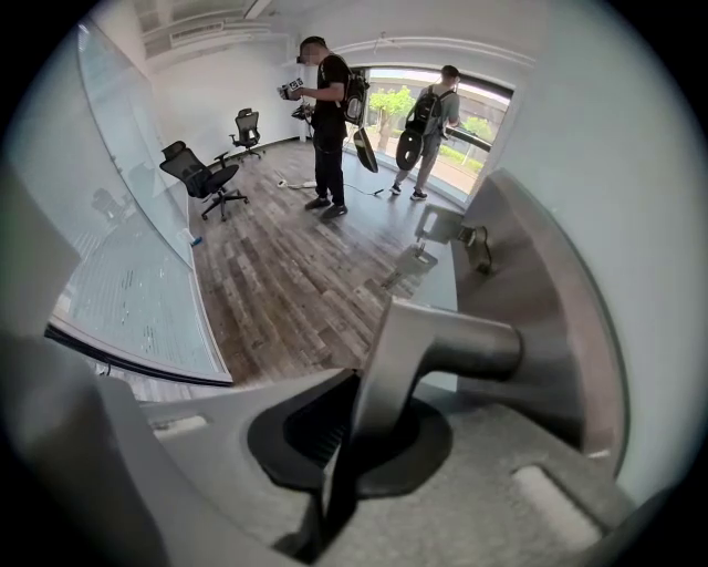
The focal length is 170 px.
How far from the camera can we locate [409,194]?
2.175m

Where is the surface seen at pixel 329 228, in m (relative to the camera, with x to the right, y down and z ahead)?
(-0.274, -0.561, 1.619)

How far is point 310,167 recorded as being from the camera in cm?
249.1

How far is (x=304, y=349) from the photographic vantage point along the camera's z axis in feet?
3.289

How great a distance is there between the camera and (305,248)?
4.769ft

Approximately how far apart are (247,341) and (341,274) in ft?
2.773

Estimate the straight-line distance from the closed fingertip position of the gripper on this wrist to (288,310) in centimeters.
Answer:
113.8

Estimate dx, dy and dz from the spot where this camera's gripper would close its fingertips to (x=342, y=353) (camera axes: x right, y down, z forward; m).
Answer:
(-0.082, 0.379, 0.903)

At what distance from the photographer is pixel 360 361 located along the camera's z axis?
39.03 inches

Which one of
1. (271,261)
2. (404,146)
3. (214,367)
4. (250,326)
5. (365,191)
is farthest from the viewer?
(365,191)

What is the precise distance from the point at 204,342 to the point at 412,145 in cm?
267.6

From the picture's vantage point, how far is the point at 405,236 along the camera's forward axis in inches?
64.65

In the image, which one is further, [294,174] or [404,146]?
[294,174]

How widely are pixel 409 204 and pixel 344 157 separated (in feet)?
6.343

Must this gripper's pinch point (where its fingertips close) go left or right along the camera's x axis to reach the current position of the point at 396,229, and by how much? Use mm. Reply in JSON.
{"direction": "right", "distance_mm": 426}

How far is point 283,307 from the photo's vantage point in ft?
3.749

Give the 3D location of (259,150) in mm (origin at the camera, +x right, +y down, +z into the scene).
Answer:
(-2440, -3388, 3203)

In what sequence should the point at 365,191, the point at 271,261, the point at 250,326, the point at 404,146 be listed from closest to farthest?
1. the point at 250,326
2. the point at 271,261
3. the point at 404,146
4. the point at 365,191

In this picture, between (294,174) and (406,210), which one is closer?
(406,210)

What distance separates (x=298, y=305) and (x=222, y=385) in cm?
71.3

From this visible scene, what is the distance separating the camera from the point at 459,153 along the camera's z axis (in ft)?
6.191

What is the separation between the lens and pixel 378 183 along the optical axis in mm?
2286

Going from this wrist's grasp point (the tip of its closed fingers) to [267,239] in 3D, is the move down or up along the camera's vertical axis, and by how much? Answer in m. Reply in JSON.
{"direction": "up", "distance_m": 0.490}

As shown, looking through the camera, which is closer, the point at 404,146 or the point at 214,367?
the point at 214,367

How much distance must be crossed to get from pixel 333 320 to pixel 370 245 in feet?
2.582

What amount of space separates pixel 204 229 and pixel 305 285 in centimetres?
161.1

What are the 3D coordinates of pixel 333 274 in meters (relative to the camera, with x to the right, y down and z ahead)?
(-0.184, -0.086, 1.328)
